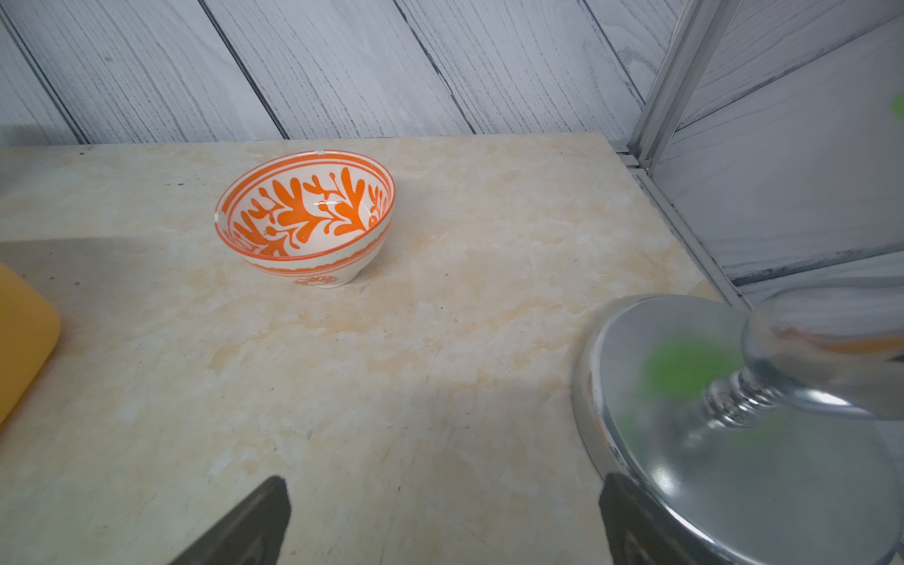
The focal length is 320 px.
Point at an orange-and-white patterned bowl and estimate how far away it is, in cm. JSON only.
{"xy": [302, 214], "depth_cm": 25.1}
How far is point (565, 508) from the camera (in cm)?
15.8
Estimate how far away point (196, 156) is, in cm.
34.2
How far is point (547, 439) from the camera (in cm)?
17.6
